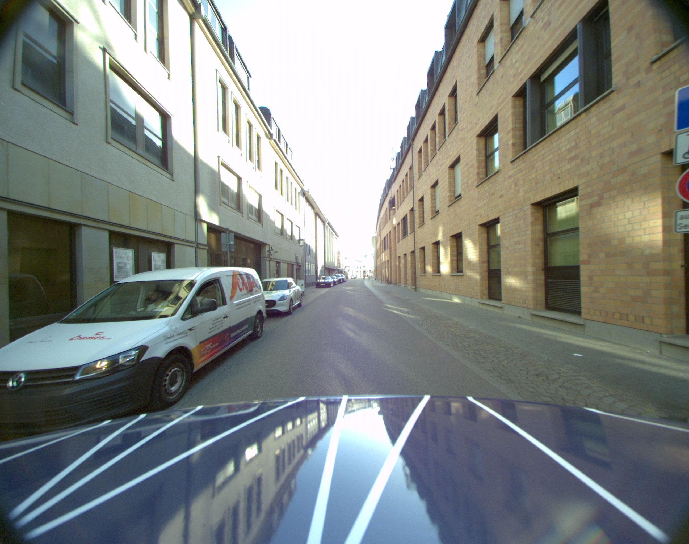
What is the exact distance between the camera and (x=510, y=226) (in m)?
8.09

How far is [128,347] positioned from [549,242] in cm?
951

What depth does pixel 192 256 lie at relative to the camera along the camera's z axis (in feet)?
30.6

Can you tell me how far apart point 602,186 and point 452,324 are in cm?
486

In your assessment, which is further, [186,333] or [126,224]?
[126,224]

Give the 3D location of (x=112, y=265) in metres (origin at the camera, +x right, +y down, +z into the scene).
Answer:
(-5.99, -0.25, 6.21)

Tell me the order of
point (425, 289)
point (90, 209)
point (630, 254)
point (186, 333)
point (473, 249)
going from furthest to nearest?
1. point (425, 289)
2. point (473, 249)
3. point (90, 209)
4. point (630, 254)
5. point (186, 333)

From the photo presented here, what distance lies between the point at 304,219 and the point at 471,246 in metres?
22.2

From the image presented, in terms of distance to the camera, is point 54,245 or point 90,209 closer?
point 54,245

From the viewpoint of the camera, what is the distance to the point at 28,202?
443cm

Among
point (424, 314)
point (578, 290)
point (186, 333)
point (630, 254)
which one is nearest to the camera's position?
point (186, 333)

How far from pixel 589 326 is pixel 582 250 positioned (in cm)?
175

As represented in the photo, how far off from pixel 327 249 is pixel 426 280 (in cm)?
3431

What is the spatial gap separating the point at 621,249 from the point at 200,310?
809 cm

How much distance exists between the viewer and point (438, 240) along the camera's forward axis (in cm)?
1487

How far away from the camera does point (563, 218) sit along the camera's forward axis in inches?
263

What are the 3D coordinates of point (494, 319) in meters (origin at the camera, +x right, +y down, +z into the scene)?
(5.14, 1.55, 8.37)

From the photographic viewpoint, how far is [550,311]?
6.98m

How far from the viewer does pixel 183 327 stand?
3305mm

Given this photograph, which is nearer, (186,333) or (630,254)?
(186,333)

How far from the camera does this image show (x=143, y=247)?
23.8 feet

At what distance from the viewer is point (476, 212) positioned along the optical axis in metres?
10.3

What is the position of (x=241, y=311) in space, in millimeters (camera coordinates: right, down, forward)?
(-2210, 786, 5139)
